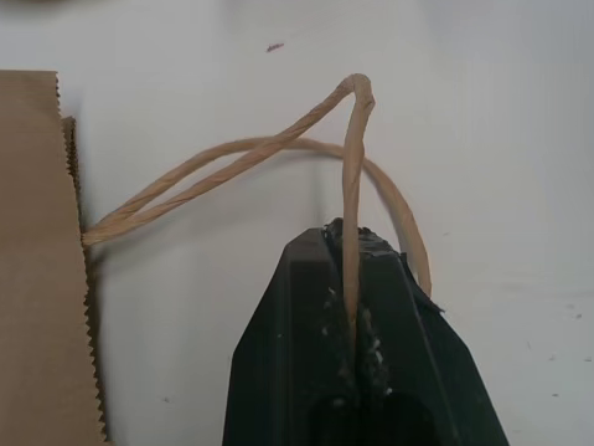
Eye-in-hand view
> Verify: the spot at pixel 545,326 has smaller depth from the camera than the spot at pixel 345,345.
no
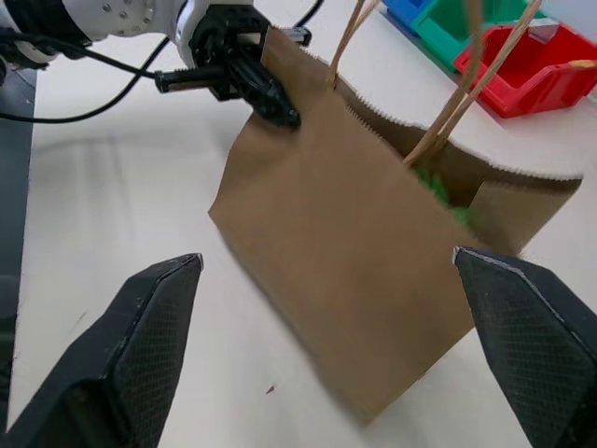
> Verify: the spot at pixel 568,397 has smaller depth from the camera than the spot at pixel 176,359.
yes
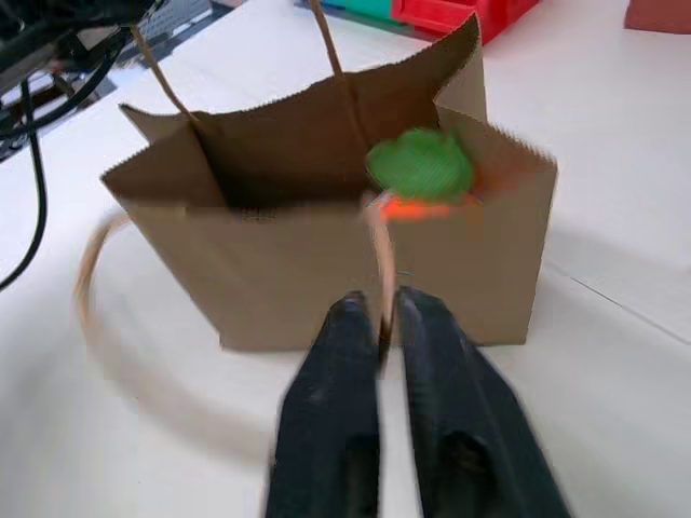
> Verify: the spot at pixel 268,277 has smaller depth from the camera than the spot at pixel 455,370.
no
